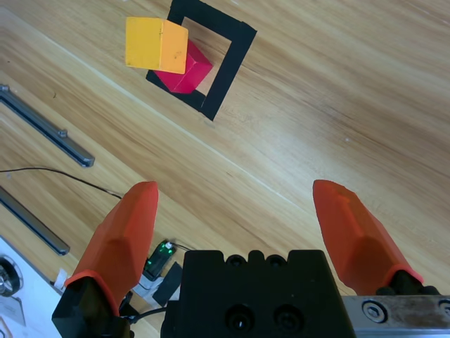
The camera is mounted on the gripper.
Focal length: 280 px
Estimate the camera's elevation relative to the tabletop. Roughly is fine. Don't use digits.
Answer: twenty-nine centimetres
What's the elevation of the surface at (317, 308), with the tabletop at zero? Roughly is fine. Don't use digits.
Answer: twenty-three centimetres
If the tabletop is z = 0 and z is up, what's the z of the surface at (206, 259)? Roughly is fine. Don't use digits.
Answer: twenty-two centimetres
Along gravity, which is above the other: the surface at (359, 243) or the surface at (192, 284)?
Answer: the surface at (192, 284)
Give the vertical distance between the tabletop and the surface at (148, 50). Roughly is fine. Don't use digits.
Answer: eight centimetres
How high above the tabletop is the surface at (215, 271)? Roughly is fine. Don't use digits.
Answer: twenty-three centimetres
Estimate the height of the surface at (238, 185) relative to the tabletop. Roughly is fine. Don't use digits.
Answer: zero centimetres
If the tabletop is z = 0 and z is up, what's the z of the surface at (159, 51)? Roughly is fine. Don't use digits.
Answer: eight centimetres
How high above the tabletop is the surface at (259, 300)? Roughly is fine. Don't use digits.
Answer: twenty-three centimetres
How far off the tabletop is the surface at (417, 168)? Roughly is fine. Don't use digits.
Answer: zero centimetres
